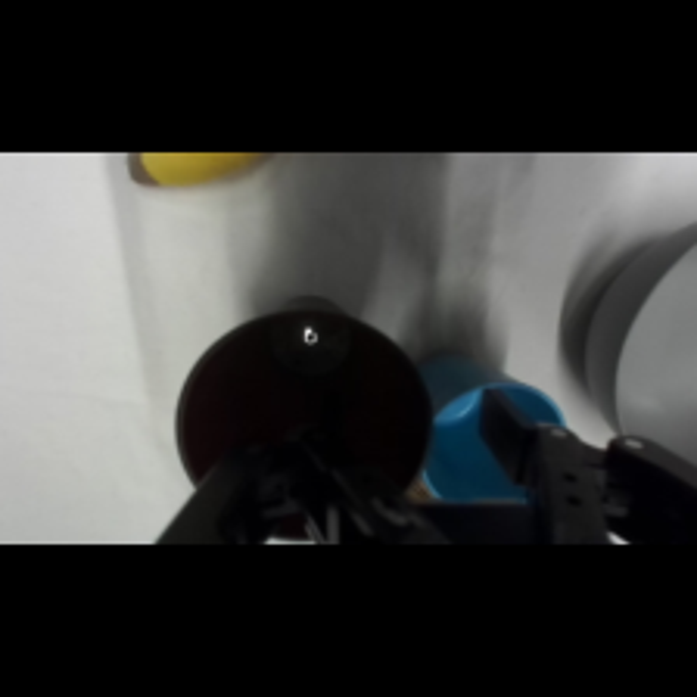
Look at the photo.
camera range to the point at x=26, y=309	24.4 cm
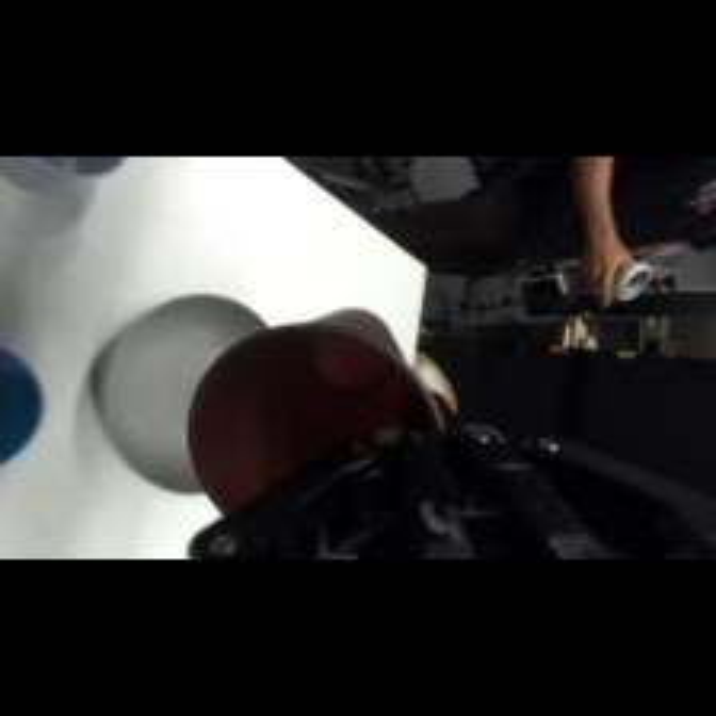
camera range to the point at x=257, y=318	37.9 cm
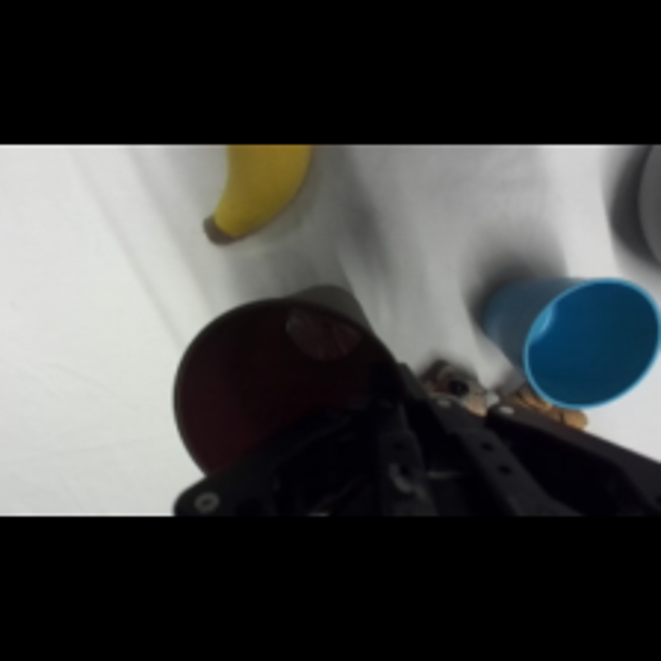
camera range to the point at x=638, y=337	21.9 cm
